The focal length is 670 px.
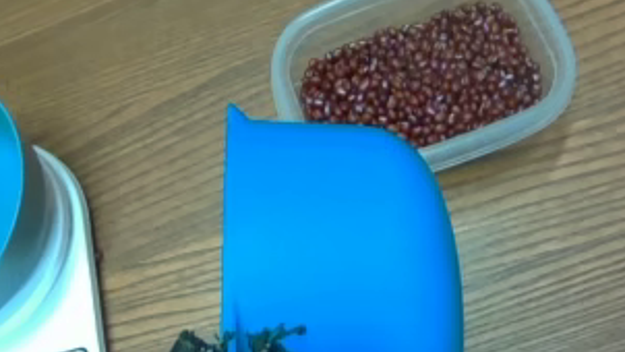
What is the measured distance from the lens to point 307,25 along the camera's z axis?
0.40 metres

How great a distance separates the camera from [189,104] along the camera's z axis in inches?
18.66

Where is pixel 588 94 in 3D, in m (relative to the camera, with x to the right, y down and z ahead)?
(0.171, -0.052, 0.435)

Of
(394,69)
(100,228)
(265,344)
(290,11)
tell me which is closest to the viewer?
(265,344)

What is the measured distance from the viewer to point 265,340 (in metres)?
0.09

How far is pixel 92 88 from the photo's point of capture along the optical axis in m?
0.49

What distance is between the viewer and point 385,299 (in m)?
0.10

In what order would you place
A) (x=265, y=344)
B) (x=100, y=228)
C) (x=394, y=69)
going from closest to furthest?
(x=265, y=344) → (x=394, y=69) → (x=100, y=228)

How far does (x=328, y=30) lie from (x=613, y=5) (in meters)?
0.19

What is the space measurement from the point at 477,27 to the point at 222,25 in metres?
0.19

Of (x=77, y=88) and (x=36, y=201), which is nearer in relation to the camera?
(x=36, y=201)

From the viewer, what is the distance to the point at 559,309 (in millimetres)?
395

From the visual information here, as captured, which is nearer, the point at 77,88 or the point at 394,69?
the point at 394,69

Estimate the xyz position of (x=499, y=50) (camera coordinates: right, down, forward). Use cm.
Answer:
(11.0, -7.5, 40.6)

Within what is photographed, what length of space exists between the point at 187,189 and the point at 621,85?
28.5 centimetres

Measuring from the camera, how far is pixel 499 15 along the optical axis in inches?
16.20

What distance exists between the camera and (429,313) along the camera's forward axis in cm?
10.5

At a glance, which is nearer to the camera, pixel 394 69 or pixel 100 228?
pixel 394 69

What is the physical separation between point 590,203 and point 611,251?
0.096 ft

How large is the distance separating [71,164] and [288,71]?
0.18 m

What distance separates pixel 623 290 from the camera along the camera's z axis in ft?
1.29

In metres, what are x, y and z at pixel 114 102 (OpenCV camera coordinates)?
(-0.147, -0.055, 0.484)

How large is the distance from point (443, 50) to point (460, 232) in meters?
0.11
